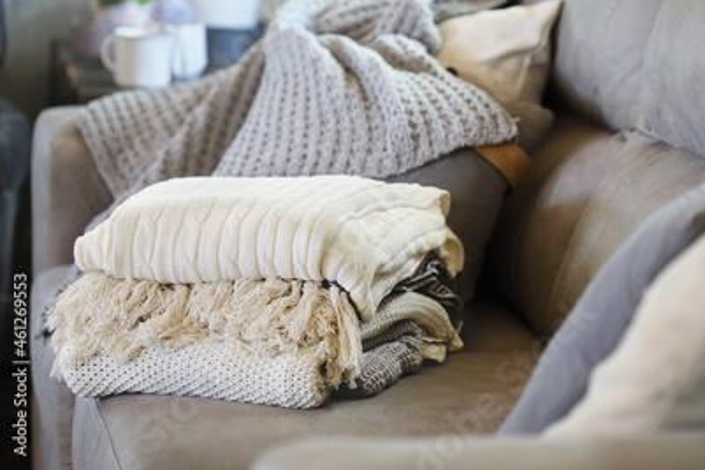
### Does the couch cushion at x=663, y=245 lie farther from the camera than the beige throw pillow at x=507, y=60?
Nope.

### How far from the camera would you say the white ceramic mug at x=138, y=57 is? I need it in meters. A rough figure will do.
Roughly 2.54m from the viewpoint.

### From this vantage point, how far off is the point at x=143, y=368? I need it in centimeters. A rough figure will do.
The depth is 172cm.

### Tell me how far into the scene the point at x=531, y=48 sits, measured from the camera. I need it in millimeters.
Approximately 2172mm.

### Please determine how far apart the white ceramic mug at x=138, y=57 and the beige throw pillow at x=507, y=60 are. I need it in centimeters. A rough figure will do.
~71cm

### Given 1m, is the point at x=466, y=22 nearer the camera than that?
Nope.

